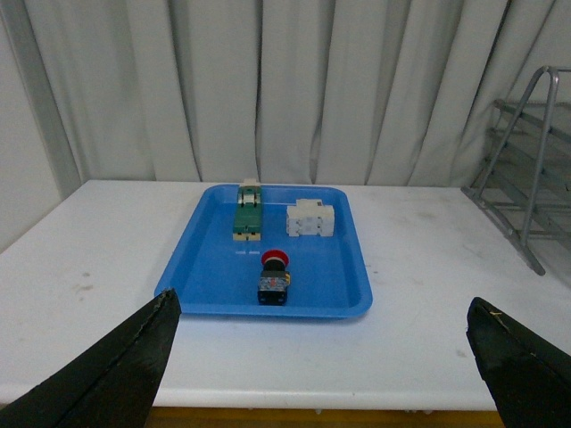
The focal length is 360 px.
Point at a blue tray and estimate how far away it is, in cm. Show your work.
Pixel: (212, 269)
Edges: (176, 248), (361, 253)
Span in pixels = √((361 − 176)² + (253 − 248)²) = 185 px
Real span ≈ 26.2 cm
Depth = focal length × real span ÷ span in pixels = 360 × 26.2 ÷ 185 = 51.0 cm
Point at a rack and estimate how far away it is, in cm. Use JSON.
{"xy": [518, 196], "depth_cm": 59.4}
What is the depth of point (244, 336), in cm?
41.2
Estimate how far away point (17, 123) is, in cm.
59.2
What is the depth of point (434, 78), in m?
0.624
